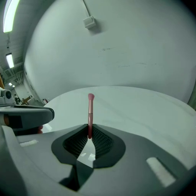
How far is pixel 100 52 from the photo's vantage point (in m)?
0.389

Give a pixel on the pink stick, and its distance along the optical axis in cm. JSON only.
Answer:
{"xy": [90, 111], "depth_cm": 12.0}

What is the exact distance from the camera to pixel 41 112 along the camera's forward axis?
6.3 cm

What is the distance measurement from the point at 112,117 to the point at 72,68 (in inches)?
24.16

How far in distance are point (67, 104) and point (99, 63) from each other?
16.15 inches

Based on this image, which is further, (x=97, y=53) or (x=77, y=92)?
(x=77, y=92)

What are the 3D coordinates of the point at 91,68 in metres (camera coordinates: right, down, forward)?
(-0.054, -0.271, 0.489)

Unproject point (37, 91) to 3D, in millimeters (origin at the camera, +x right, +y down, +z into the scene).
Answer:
(-2472, -250, 1629)

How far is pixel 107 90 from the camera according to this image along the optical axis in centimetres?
44.9

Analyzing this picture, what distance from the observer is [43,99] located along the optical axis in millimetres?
1408

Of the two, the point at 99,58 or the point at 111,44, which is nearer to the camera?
the point at 111,44

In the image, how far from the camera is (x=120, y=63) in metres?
0.392

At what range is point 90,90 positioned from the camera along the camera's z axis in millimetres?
500

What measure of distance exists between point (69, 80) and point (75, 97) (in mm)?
351

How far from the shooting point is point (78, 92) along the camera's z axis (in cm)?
51.5

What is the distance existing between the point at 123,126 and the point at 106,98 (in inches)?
7.97

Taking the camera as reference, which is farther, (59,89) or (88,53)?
(59,89)

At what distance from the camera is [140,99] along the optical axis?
11.45 inches
